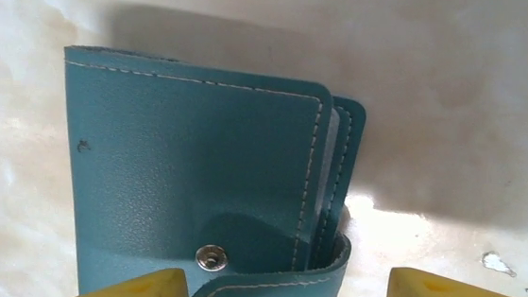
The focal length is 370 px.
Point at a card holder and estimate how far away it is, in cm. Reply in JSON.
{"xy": [197, 162], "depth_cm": 9.2}
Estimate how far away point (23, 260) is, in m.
0.142
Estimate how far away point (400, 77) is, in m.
0.099
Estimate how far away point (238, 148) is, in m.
0.090
